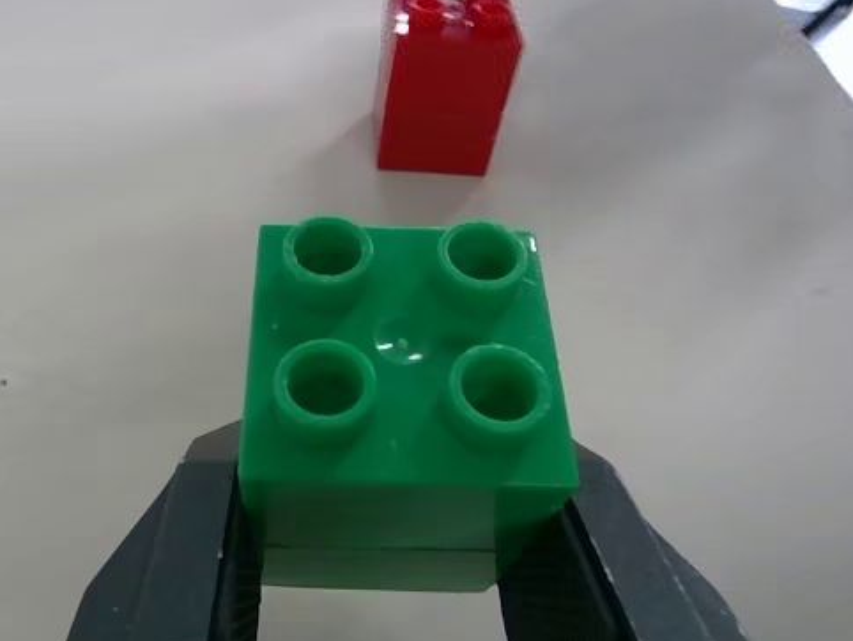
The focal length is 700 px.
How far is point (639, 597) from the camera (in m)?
0.062
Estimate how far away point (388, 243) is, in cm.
8.3
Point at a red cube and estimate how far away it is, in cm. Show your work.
Position in the image: (448, 71)
Opposite edges: (382, 67), (514, 77)
Span in the image = √((514 - 382)² + (77 - 67)²) = 132 px
Physical span ≈ 3.4 cm
Depth = focal length × physical span / span in the image = 700 × 3.4 / 132 = 18.0 cm
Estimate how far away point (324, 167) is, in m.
0.196
